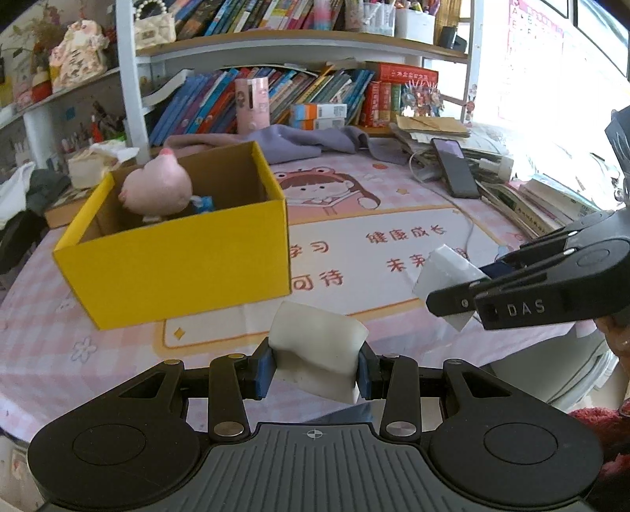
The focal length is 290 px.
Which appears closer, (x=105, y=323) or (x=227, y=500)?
(x=227, y=500)

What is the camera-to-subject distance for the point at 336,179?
57.3 centimetres

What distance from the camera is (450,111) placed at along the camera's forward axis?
789 mm

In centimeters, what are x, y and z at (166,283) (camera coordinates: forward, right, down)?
(26.0, -14.6, 1.1)

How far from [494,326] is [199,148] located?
64.8 cm

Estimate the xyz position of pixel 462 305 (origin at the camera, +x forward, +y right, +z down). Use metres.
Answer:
(0.160, 0.087, 0.020)

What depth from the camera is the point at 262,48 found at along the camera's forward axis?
695 mm

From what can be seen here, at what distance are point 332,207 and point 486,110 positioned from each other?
3.577 ft

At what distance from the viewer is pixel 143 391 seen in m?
0.076

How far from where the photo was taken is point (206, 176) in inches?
15.84

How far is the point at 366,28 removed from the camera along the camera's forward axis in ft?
1.736

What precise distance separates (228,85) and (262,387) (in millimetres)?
779

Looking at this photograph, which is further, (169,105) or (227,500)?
(169,105)

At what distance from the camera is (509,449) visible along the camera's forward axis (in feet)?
0.148

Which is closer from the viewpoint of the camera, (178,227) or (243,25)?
(178,227)

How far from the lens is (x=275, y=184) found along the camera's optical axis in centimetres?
27.1

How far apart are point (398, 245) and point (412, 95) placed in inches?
22.75

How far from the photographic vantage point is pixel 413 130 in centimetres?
60.6

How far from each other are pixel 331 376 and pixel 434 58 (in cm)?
101.5

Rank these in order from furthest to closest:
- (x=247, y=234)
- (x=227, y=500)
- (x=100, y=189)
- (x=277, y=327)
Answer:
(x=100, y=189) → (x=247, y=234) → (x=277, y=327) → (x=227, y=500)

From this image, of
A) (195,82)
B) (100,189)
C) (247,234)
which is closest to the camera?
(247,234)

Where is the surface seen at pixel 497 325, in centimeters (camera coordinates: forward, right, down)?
(12.8, 9.2, 2.8)
